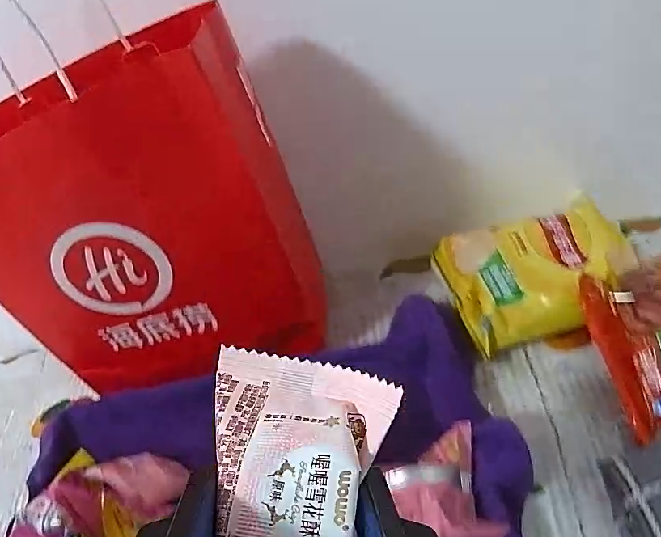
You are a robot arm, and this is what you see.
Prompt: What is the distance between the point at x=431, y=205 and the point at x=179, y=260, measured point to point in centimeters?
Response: About 23.7 cm.

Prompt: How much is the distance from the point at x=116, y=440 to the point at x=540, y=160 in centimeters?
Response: It's about 44.3 cm.

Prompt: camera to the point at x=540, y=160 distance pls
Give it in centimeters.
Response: I'd estimate 41.9 cm.

